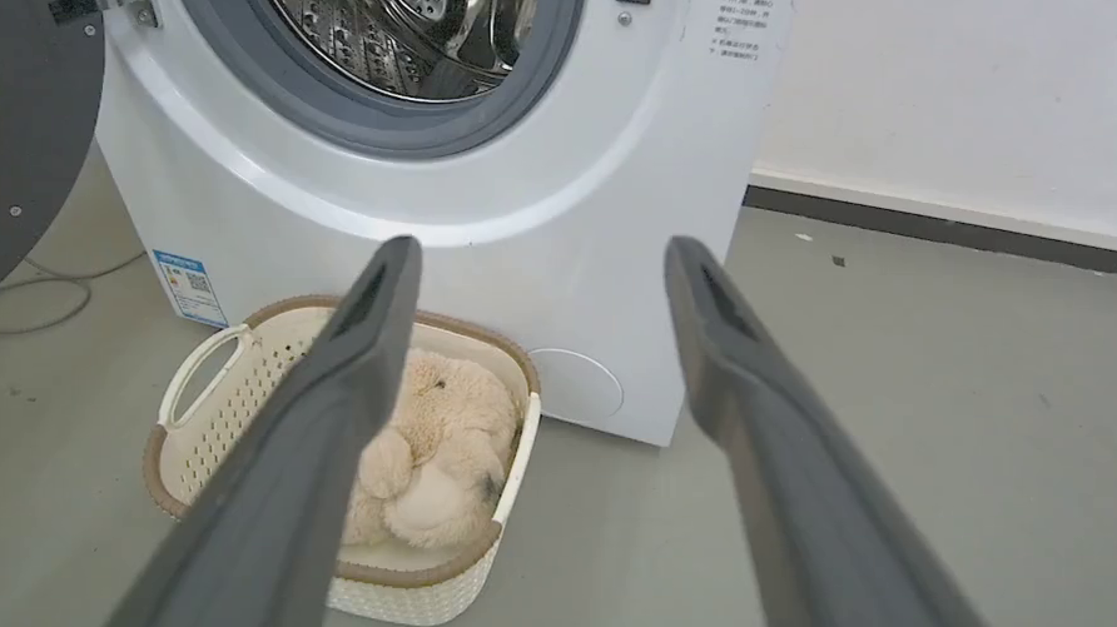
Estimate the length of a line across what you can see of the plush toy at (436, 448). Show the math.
Actual size ≈ 15.1 cm
Opposite edges: (414, 546), (457, 360)
Size in the image = √((457 - 414)² + (546 - 360)²) = 191 px
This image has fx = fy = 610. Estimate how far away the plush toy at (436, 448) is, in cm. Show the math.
Distance from the camera = focal length × actual size / size in the image = 610 × 15.1 / 191 = 48.2 cm
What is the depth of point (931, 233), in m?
0.929
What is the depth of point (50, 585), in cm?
52.9
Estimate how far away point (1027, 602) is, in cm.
53.7
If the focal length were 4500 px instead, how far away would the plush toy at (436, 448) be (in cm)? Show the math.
Distance from the camera = focal length × actual size / size in the image = 4500 × 15.1 / 191 = 355.8 cm
